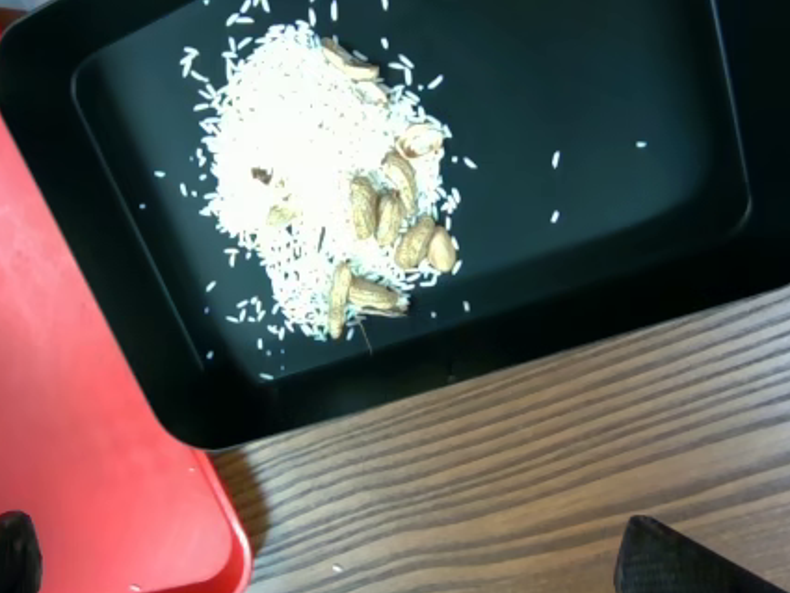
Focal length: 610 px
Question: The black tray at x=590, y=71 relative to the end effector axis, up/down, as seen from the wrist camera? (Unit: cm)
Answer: up by 6.3

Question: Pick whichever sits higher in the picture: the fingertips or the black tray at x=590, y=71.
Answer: the black tray at x=590, y=71

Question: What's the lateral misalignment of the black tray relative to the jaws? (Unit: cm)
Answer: right by 10.0

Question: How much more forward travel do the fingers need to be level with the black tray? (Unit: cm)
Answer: 17.9

